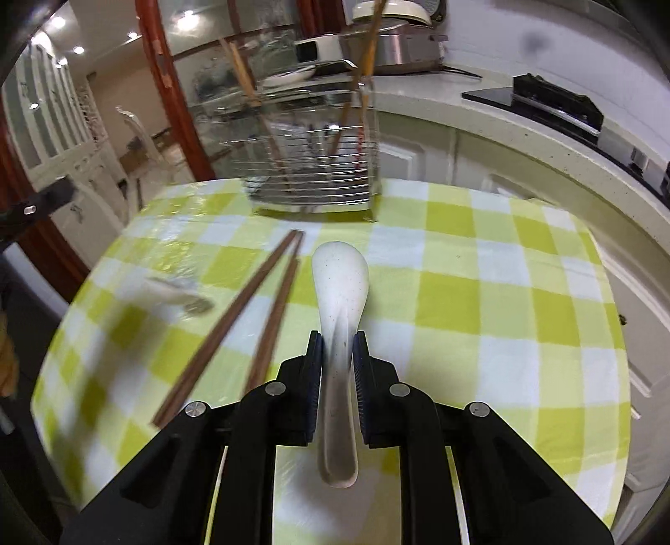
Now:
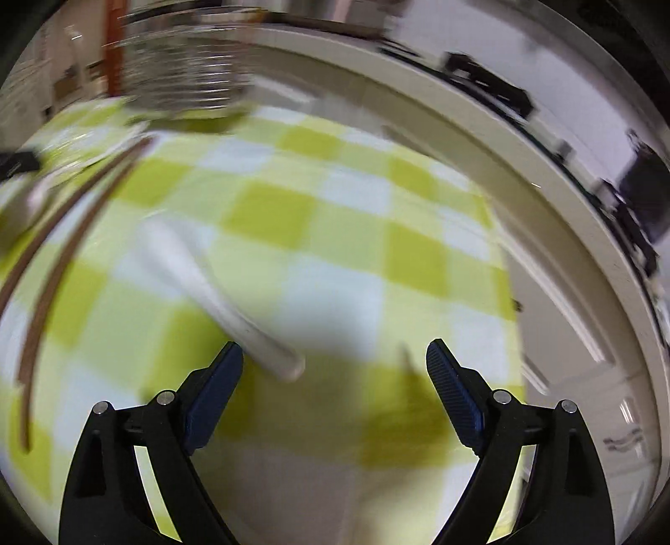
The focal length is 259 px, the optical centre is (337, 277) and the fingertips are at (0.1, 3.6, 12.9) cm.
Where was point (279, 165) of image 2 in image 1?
[437, 252]
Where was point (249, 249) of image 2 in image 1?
[445, 339]
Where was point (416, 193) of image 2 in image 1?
[542, 251]
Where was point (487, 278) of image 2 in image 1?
[603, 315]
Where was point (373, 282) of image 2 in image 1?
[531, 347]
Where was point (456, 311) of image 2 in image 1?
[585, 353]
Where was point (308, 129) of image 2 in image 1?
[440, 202]
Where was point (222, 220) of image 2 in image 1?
[416, 317]
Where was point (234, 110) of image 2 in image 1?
[371, 197]
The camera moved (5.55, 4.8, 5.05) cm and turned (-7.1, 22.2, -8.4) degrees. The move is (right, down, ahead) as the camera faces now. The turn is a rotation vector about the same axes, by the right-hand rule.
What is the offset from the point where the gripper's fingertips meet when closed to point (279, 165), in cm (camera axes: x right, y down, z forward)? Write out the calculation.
In image 1: (437, 252)
Lens distortion: too large to triangulate
Depth ≈ 20.4 cm
Right of the camera ≈ -4.9 cm
Down from the camera ≈ -9.5 cm
From the fingertips = (right, down, depth) - fingertips = (-4.9, -9.5, 20.4) - (0.1, 3.6, 12.9) = (-5.0, -13.1, 7.5) cm
If I closed now, would that point be between the fingertips? no
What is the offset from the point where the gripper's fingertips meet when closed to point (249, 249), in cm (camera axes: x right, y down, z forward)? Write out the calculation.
In image 1: (445, 339)
Lens distortion: too large to triangulate
Depth ≈ 15.2 cm
Right of the camera ≈ -5.4 cm
Down from the camera ≈ -1.7 cm
From the fingertips = (right, down, depth) - fingertips = (-5.4, -1.7, 15.2) - (0.1, 3.6, 12.9) = (-5.5, -5.3, 2.3) cm
If I closed now, would that point be between the fingertips? no
